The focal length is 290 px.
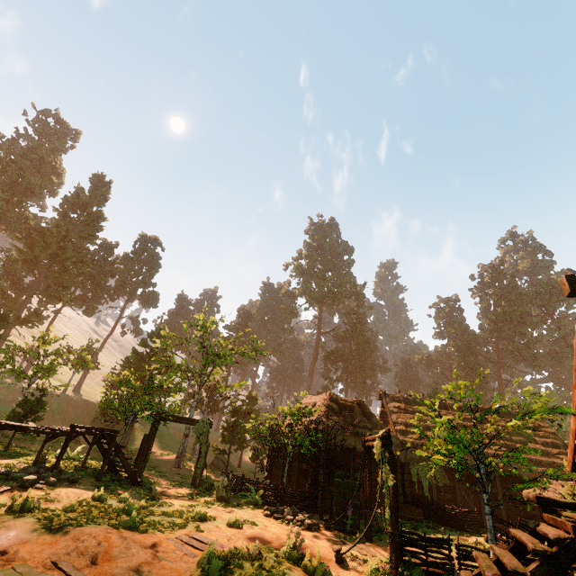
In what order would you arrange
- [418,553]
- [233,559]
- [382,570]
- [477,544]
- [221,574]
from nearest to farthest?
1. [221,574]
2. [233,559]
3. [382,570]
4. [418,553]
5. [477,544]

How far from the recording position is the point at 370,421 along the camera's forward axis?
1934 cm

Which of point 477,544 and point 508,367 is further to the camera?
point 508,367

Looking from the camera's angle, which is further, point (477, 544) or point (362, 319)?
point (362, 319)

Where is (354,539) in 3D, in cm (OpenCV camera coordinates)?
(247, 941, 1077)

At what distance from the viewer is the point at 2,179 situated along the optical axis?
36938 mm

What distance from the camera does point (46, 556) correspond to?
6.08 m

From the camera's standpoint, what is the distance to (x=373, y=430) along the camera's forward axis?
1833 centimetres

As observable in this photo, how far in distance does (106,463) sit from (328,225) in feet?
213

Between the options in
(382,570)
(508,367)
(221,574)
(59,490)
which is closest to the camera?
(221,574)

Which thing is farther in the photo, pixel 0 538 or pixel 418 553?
pixel 418 553

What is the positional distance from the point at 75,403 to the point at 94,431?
89.6 ft

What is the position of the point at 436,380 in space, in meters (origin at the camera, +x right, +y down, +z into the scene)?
(30.24, 18.73, 58.47)

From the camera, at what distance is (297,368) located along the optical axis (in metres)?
64.1

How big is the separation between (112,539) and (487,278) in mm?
71489

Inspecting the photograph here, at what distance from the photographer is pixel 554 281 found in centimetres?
5500

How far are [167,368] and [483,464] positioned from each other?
109 ft

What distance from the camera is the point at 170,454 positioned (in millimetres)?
31484

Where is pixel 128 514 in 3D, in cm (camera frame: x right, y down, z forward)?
(-507, 719, 915)

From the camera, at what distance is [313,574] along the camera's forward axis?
719 centimetres

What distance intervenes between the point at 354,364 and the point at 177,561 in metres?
52.6

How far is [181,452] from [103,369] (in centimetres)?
5949

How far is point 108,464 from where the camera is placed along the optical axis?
1457cm
